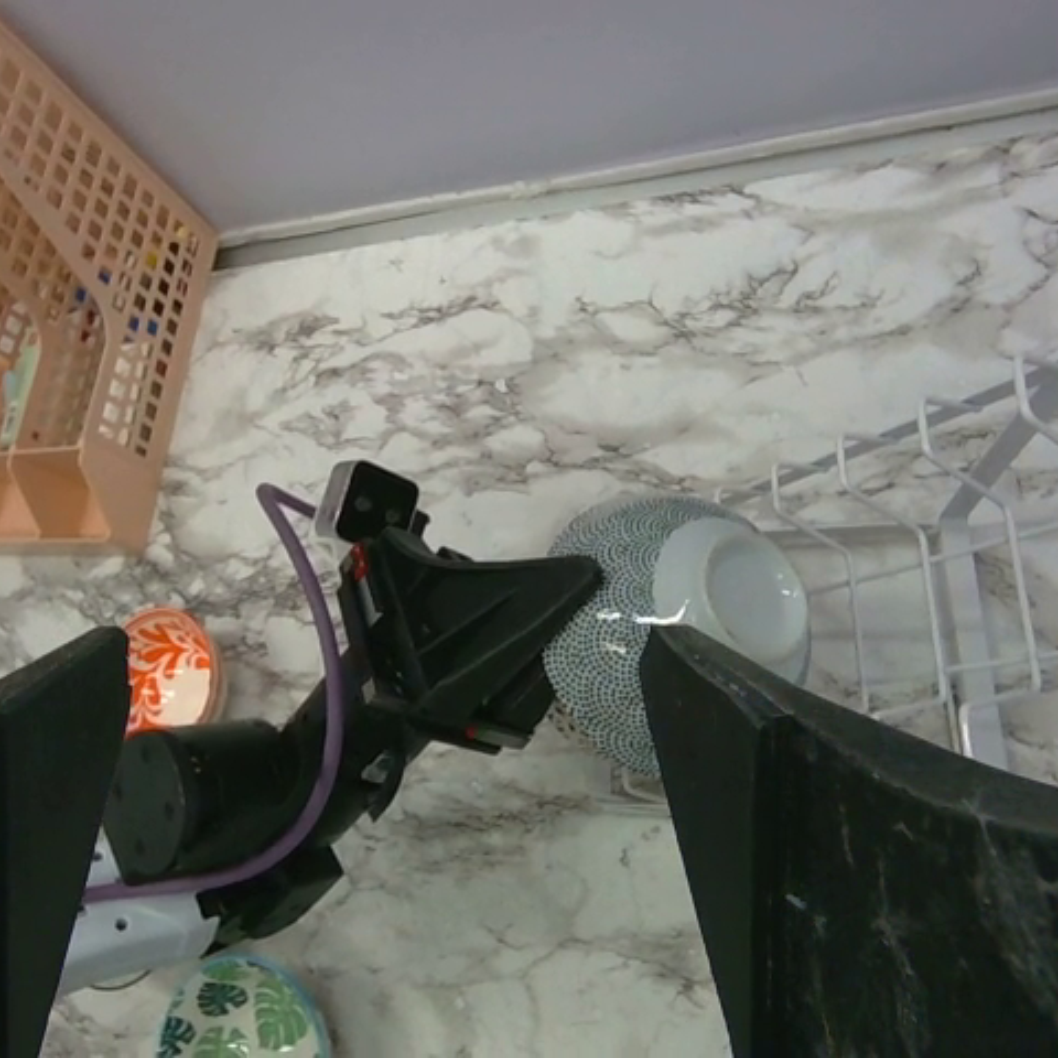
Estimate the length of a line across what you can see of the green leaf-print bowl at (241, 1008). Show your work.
Real span ≈ 9.1 cm
Edge pixels: (170, 1006), (314, 1006)
Span in the image = 314 - 170 = 144 px
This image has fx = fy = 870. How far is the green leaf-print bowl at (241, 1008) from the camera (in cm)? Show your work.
Depth = focal length · real span / span in the image = 870 · 9.1 / 144 = 55.0 cm
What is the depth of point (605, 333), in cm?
61.1
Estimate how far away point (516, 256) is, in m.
0.67
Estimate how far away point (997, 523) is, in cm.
46.9
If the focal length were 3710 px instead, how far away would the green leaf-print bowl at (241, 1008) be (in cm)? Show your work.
Depth = focal length · real span / span in the image = 3710 · 9.1 / 144 = 234.5 cm
